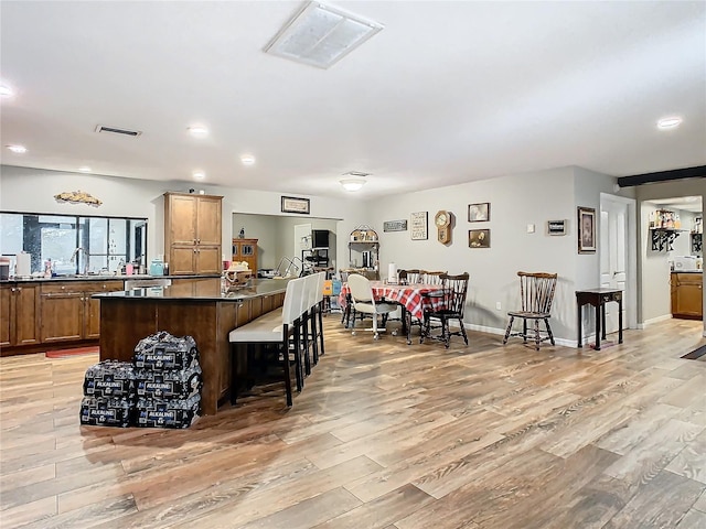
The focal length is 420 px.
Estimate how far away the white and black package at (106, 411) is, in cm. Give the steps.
Edges: (79, 409), (132, 412)
Actual size: about 36.3 cm
Size in pixels = sqrt((132 - 79)^2 + (412 - 409)^2) = 53 px
Distance = focal length * actual size / size in pixels = 420 * 36.3 / 53 = 287.7 cm
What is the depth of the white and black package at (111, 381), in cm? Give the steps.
Edges: (83, 379), (134, 378)
Actual size: about 34.9 cm
Size in pixels = sqrt((134 - 83)^2 + (379 - 378)^2) = 51 px
Distance = focal length * actual size / size in pixels = 420 * 34.9 / 51 = 287.4 cm
